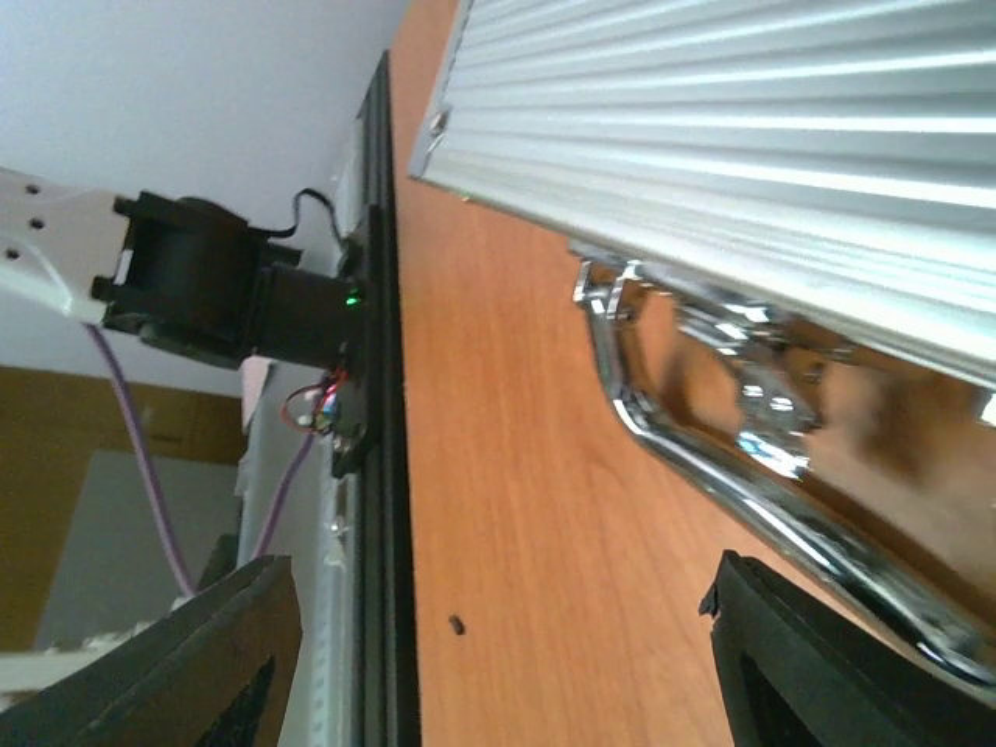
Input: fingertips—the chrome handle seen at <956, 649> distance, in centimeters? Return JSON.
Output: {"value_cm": 6.4}
